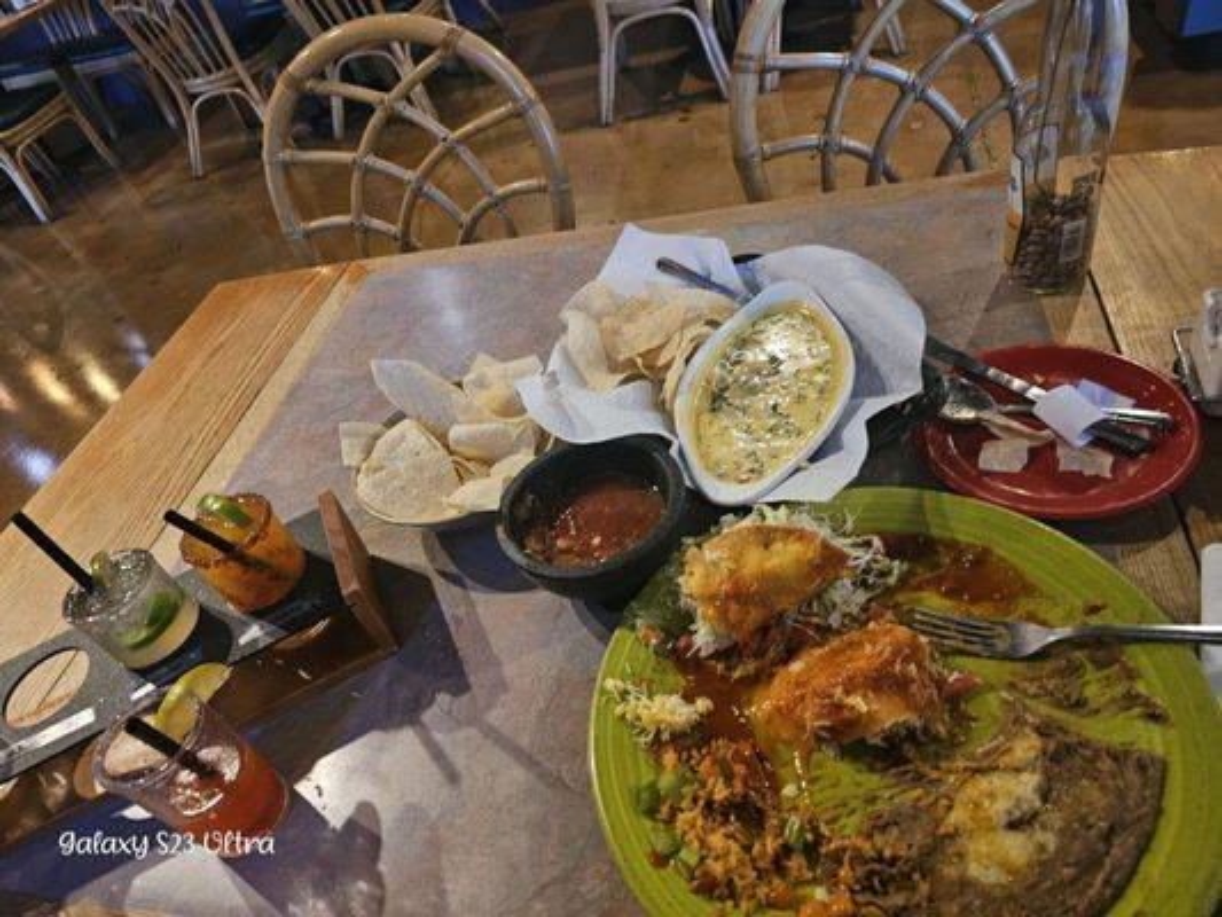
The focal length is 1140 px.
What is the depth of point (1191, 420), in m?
0.71
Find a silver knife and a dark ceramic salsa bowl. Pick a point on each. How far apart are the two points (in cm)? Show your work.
Silver knife: pixel (1039, 390), depth: about 75.0 cm
Dark ceramic salsa bowl: pixel (562, 484), depth: about 75.9 cm
Difference across the image: about 32.0 cm
Depth difference = 75.9 - 75.0 = 0.9 cm
Distance = sqrt(difference across the image^2 + depth difference^2) = sqrt(32.0^2 + 0.9^2) = 32.0 cm
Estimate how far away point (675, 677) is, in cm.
66.1
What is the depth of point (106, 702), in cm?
71.9
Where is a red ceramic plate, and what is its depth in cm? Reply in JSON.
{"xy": [1042, 466], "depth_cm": 72.3}
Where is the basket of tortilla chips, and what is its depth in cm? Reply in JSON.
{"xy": [441, 443], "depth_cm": 83.5}
